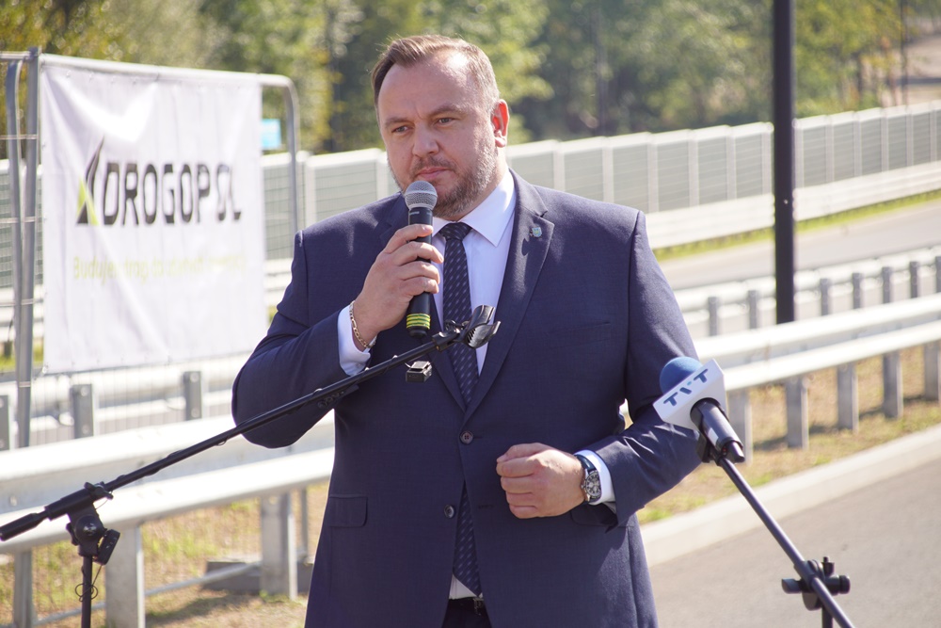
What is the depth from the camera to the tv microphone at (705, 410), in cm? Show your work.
Opposite edges: (679, 357), (708, 462)
Physical size parallel to the image plane ≈ 15.9 cm
Apparent size = √((708 − 679)² + (462 − 357)²) = 109 px
Focal length ≈ 5270 px
Distance from the camera = focal length × physical size ÷ apparent size = 5270 × 15.9 ÷ 109 = 768.7 cm
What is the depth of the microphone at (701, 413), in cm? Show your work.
Opposite edges: (679, 356), (708, 462)
Physical size parallel to the image plane ≈ 15.9 cm
Apparent size = √((708 − 679)² + (462 − 356)²) = 110 px
Distance from the camera = focal length × physical size ÷ apparent size = 5270 × 15.9 ÷ 110 = 761.8 cm
